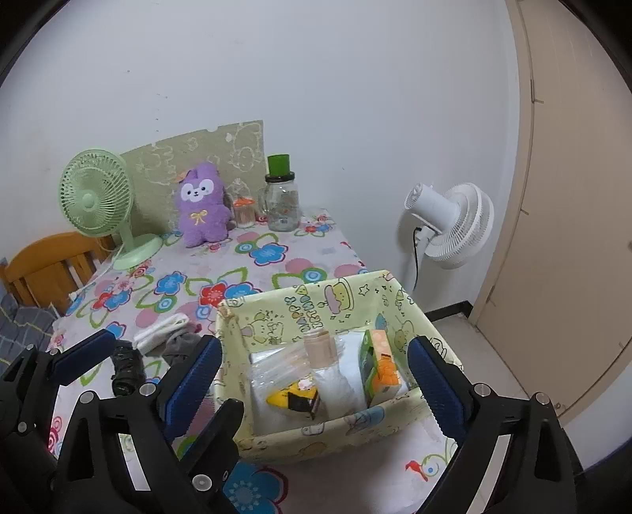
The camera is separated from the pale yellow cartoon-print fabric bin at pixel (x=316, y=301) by 26.5 cm.
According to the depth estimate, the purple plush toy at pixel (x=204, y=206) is 53.5 cm from the camera.
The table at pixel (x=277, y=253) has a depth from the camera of 50.7 cm.
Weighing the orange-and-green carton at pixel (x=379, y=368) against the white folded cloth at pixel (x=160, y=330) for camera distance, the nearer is the orange-and-green carton.
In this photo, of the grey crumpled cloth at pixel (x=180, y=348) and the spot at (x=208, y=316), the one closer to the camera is the grey crumpled cloth at pixel (x=180, y=348).
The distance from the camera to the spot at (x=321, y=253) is 50.0 cm.
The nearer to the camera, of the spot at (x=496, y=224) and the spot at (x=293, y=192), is the spot at (x=293, y=192).
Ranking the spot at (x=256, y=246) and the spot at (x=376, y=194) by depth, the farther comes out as the spot at (x=376, y=194).
